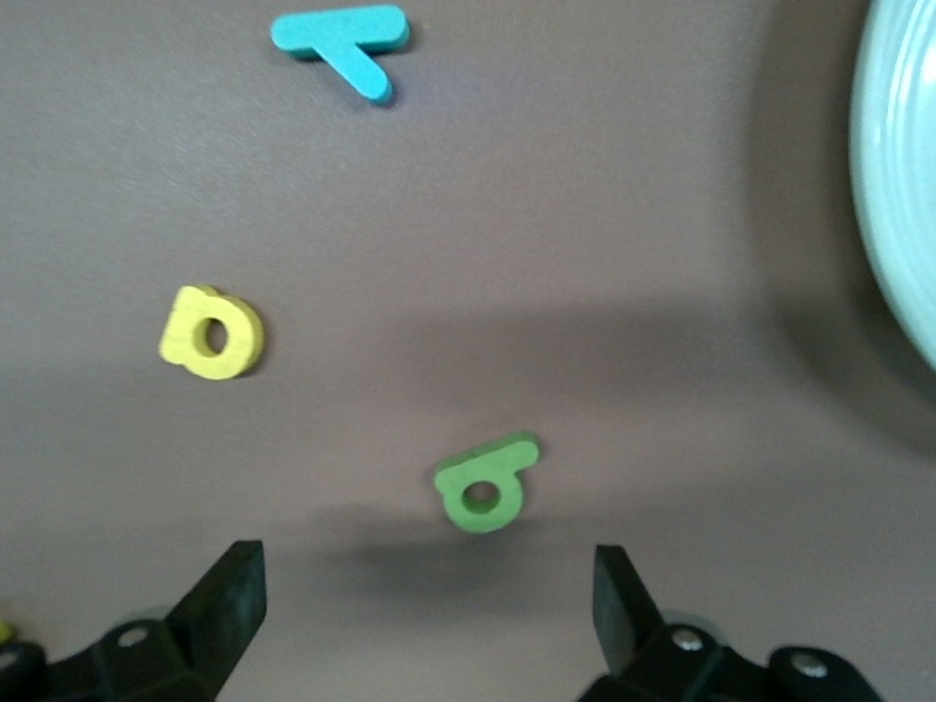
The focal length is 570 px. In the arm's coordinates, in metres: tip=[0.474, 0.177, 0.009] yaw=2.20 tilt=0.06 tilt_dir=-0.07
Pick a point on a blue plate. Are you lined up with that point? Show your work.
Blue plate: pixel (895, 79)
Spot straight below the gripper: (439, 533)
Gap right in the picture ≈ 0.112 m
Gap up in the picture ≈ 0.125 m
Picture right, in the arm's axes = (cos(yaw), sin(yaw)) = (cos(2.20), sin(2.20)) = (-0.589, 0.808)
Picture up, in the arm's axes = (-sin(yaw), cos(yaw)) = (-0.808, -0.589)
Move = gap right * picture right + gap up * picture up = 0.112 * (-0.589, 0.808) + 0.125 * (-0.808, -0.589) = (-0.167, 0.017) m
New position = tip + move = (0.474, 0.177) + (-0.167, 0.017) = (0.307, 0.194) m
Distance to move = sqrt((-0.167)^2 + 0.017^2) = 0.168 m
Lined up (within 0.02 m)? 0.168 >= 0.02, so no
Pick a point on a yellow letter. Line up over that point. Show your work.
Yellow letter: pixel (199, 306)
Spot straight below the gripper: (439, 533)
Gap right in the picture ≈ -0.065 m
Gap up in the picture ≈ 0.073 m
Picture right, in the arm's axes = (cos(yaw), sin(yaw)) = (cos(2.20), sin(2.20)) = (-0.589, 0.808)
Picture up, in the arm's axes = (-sin(yaw), cos(yaw)) = (-0.808, -0.589)
Move = gap right * picture right + gap up * picture up = -0.065 * (-0.589, 0.808) + 0.073 * (-0.808, -0.589) = (-0.021, -0.096) m
New position = tip + move = (0.474, 0.177) + (-0.021, -0.096) = (0.453, 0.081) m
Distance to move = sqrt((-0.021)^2 + (-0.096)^2) = 0.098 m
Lined up before moving (within 0.02 m)? 0.098 >= 0.02, so no
